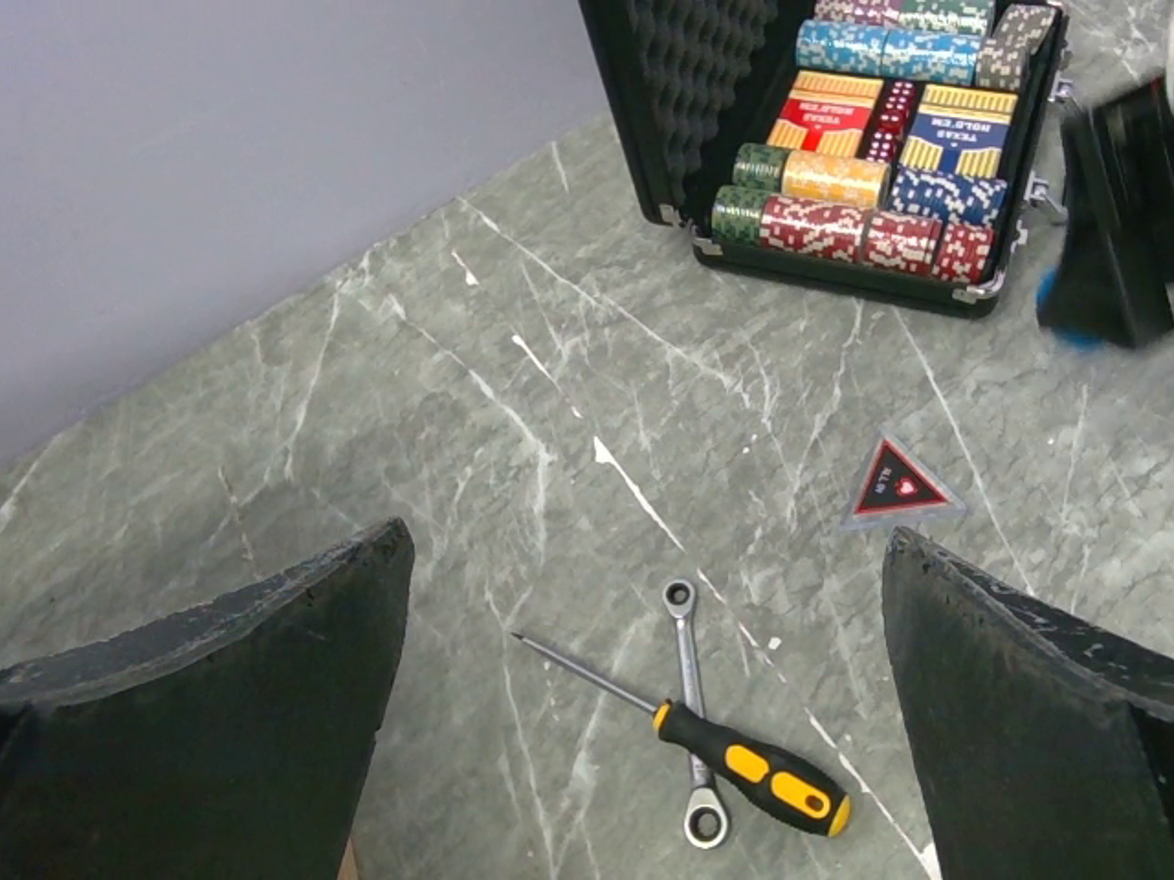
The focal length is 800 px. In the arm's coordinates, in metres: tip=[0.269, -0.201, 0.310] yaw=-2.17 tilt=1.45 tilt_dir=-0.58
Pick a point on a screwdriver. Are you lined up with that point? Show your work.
Screwdriver: at (738, 761)
Where the gripper would land, going straight down: (746, 784)
Gap right in the picture ≈ -0.003 m
Gap up in the picture ≈ 0.010 m
Picture right, in the arm's axes = (cos(yaw), sin(yaw)) = (cos(-2.17), sin(-2.17)) = (-0.564, -0.826)
Picture up, in the arm's axes = (-sin(yaw), cos(yaw)) = (0.826, -0.564)
Move = gap right × picture right + gap up × picture up = -0.003 × (-0.564, -0.826) + 0.010 × (0.826, -0.564) = (0.010, -0.003) m
Target = tip + move = (0.269, -0.201) + (0.010, -0.003) = (0.279, -0.204) m
Length of the move = √(0.010² + (-0.003)²) = 0.010 m
Lined up (within 0.02 m)? 0.010 < 0.02, so yes
